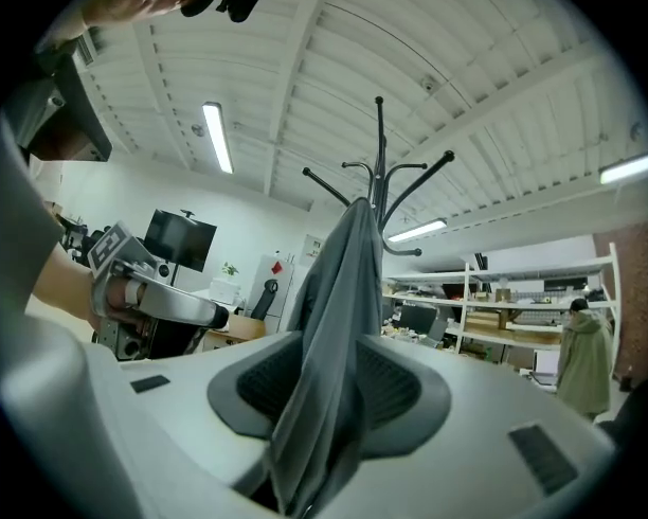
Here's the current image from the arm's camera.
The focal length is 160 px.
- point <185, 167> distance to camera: 2.36 m
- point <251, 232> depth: 2.76 m
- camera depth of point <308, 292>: 0.20 m
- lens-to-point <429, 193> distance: 1.94 m
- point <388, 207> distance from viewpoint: 2.61 m
